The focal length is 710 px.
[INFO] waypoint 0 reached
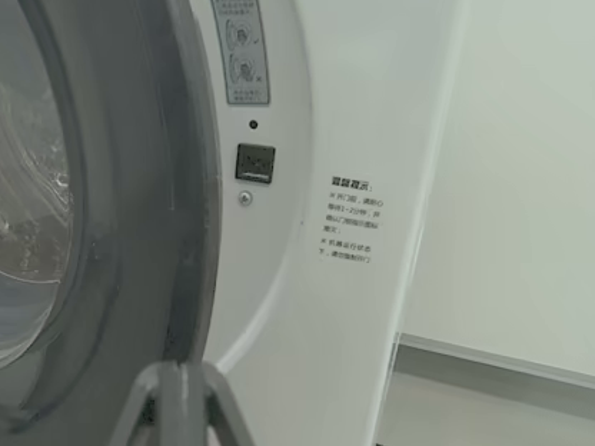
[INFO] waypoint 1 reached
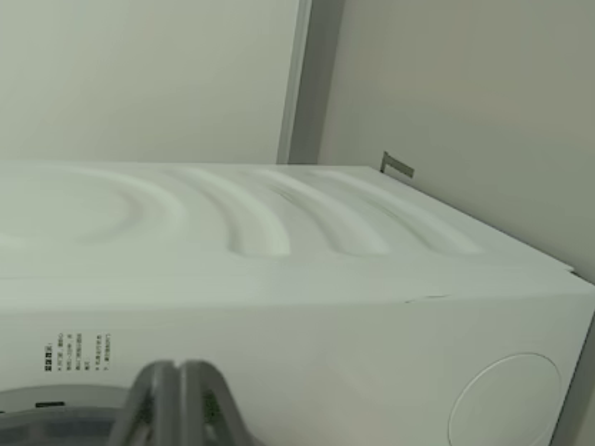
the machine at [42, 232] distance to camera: 404 millimetres
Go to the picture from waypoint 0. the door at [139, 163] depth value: 276 millimetres
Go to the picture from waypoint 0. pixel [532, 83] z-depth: 908 millimetres
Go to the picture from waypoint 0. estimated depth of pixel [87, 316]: 312 millimetres
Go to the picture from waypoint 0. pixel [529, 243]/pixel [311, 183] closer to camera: pixel [311, 183]
